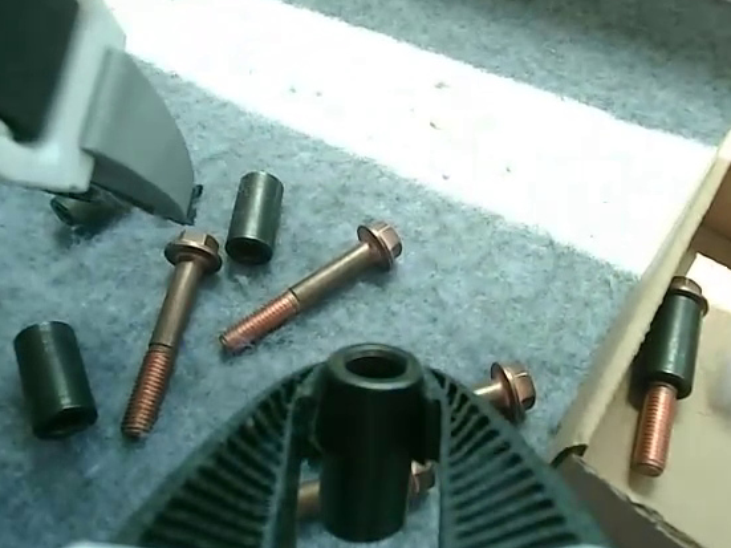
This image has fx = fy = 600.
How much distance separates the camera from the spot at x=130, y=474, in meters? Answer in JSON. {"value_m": 0.189}
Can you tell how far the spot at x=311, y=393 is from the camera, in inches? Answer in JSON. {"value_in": 4.6}
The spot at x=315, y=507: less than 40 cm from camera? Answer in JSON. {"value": true}
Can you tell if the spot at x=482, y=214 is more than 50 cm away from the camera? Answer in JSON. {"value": false}
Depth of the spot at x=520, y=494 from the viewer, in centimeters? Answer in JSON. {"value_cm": 8.8}
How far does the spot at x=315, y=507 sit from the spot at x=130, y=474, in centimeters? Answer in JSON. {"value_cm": 5.8}
